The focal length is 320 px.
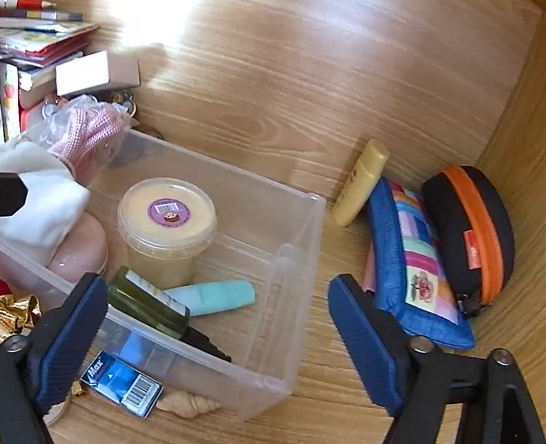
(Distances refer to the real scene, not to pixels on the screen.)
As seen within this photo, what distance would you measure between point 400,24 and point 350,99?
105 mm

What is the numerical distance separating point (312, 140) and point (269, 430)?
0.982ft

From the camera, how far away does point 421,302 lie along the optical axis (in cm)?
24.3

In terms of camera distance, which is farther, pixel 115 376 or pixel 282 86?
pixel 282 86

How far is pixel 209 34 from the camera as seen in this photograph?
0.29 metres

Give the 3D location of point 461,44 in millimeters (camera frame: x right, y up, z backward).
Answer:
(217, 183, -265)

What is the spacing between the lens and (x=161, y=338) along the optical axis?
135 mm

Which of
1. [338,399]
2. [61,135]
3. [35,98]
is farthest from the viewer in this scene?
[35,98]

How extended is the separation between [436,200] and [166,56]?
33.6 cm

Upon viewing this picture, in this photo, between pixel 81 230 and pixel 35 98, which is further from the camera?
pixel 35 98

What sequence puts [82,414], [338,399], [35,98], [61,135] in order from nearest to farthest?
[82,414] < [61,135] < [338,399] < [35,98]

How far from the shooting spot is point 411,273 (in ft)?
0.83

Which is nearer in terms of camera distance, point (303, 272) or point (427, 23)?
point (303, 272)

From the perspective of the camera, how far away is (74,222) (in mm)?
160

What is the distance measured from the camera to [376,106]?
0.33 meters

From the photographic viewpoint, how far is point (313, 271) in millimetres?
196

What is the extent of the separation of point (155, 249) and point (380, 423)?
0.719 feet

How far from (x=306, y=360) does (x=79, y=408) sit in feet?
0.55

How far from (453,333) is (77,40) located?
0.49 meters

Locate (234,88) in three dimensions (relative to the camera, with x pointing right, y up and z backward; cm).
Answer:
(-4.0, 14.9, -33.3)

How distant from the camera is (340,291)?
108 mm

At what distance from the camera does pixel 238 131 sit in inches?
14.31

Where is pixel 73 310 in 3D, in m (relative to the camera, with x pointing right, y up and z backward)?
(-0.057, -0.028, -0.078)
